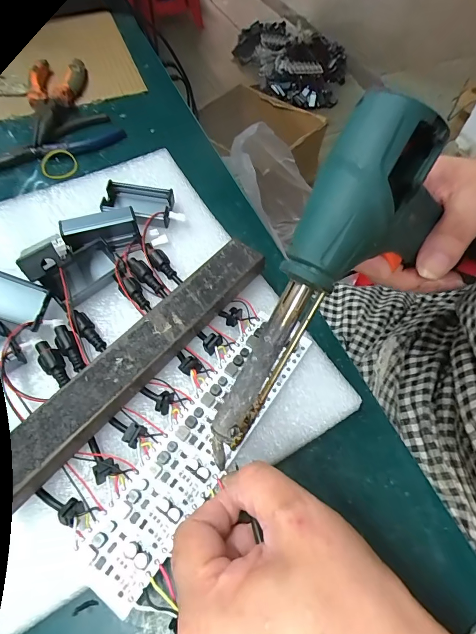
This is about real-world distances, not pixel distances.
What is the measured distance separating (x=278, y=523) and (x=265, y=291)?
0.155 meters

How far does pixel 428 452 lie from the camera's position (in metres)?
0.255

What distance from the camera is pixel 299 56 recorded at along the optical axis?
1532mm

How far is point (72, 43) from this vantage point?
384 mm

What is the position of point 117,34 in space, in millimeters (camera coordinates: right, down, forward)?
(-149, -348, 445)

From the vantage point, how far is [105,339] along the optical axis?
0.239m

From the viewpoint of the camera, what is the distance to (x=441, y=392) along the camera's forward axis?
10.71 inches

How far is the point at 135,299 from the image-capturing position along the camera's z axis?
9.78 inches

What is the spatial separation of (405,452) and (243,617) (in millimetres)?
145

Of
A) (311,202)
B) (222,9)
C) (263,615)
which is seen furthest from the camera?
(222,9)

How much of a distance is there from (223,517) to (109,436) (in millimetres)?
83

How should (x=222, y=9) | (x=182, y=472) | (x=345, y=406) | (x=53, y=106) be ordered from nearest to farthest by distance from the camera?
1. (x=182, y=472)
2. (x=345, y=406)
3. (x=53, y=106)
4. (x=222, y=9)

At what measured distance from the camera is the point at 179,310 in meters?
0.229

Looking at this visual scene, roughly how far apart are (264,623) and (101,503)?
106 mm

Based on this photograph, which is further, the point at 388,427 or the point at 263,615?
the point at 388,427

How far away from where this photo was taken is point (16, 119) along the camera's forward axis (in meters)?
0.366

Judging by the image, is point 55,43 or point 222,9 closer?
point 55,43

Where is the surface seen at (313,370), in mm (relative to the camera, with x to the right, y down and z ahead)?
(48, 34, 230)

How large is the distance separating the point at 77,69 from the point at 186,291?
0.319 meters

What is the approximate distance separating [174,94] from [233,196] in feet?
0.552

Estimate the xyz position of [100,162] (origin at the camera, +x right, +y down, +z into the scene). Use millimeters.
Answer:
(-134, -150, 351)

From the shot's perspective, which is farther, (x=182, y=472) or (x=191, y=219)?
(x=191, y=219)

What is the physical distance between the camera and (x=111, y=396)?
0.199 meters
